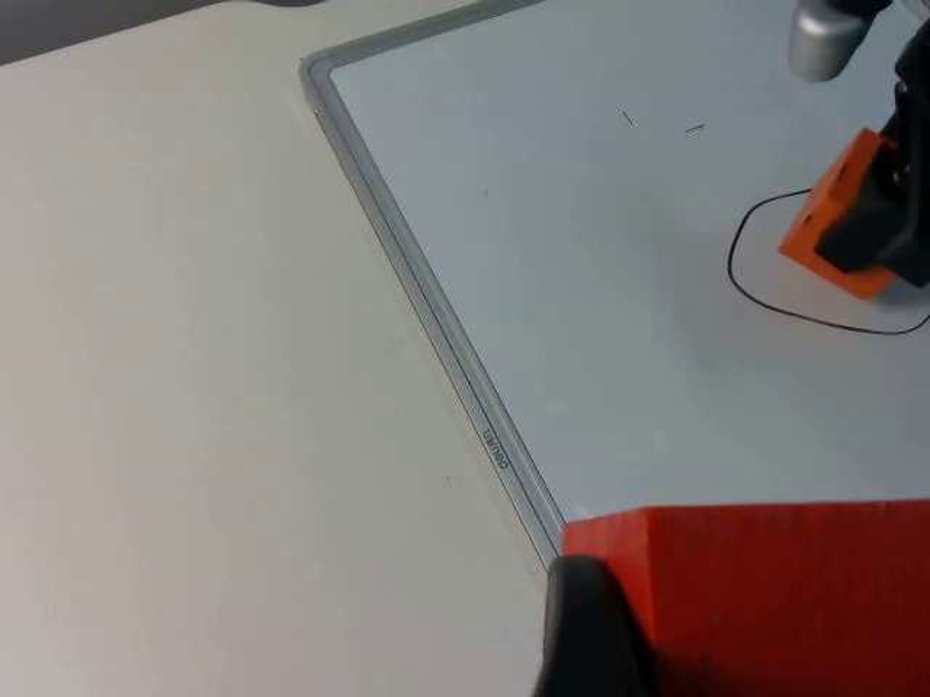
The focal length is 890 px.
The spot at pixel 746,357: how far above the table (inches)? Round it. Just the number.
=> 0
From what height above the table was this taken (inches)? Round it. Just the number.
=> 15
